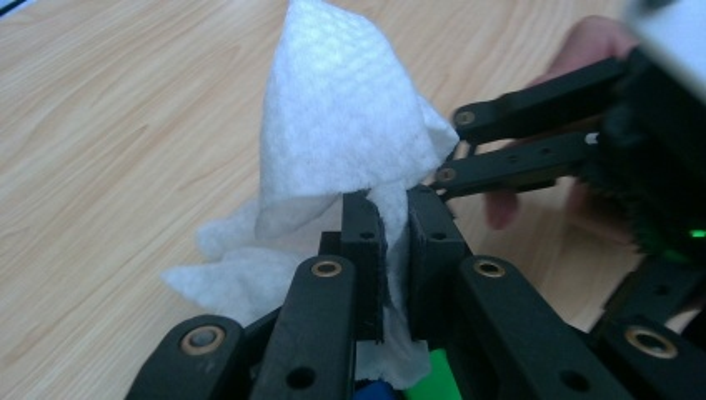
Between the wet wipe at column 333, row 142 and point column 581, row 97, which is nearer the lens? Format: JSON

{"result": "wet wipe at column 333, row 142"}

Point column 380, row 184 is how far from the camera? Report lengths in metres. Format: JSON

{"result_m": 0.093}

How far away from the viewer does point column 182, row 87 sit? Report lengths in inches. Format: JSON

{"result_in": 10.5}

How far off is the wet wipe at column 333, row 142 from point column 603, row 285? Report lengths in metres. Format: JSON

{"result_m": 0.193}

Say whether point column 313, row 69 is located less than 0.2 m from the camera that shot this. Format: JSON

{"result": true}

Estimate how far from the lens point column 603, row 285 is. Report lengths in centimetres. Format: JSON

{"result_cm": 20.1}

